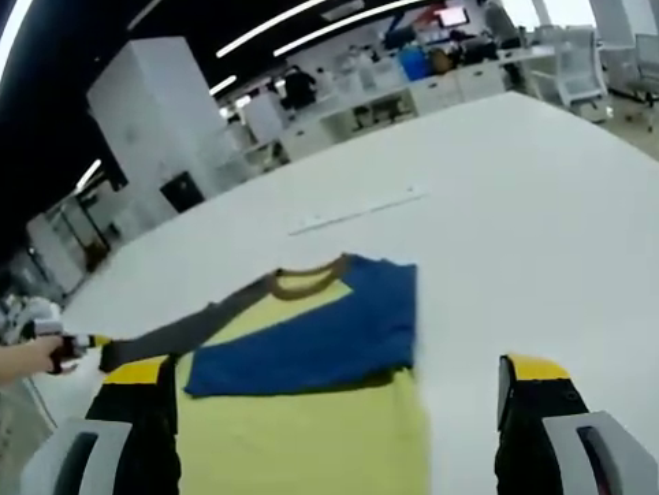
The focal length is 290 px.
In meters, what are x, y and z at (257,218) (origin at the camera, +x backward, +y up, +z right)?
(-0.770, 0.079, -0.195)

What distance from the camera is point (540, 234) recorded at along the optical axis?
0.287 meters

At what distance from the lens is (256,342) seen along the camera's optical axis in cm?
35.7

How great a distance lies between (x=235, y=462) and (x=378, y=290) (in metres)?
0.254

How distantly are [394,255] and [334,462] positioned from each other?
0.276 m

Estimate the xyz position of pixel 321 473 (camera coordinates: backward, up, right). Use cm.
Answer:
(-18.7, -18.8, -0.7)

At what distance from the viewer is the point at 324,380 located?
0.265 meters

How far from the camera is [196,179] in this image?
2782mm

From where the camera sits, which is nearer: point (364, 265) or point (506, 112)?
point (364, 265)

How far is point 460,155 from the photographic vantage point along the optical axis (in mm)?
555

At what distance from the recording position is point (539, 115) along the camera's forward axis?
21.87 inches

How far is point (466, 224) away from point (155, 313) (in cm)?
65.1

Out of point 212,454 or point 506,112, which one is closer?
point 212,454

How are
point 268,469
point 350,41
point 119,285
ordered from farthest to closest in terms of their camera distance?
point 350,41, point 119,285, point 268,469

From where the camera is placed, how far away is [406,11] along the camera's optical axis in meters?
6.089

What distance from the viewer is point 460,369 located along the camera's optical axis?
8.61 inches

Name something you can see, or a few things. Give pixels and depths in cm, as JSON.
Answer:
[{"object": "garment", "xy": [300, 412], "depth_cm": 24.9}]

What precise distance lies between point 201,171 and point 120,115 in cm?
127.2
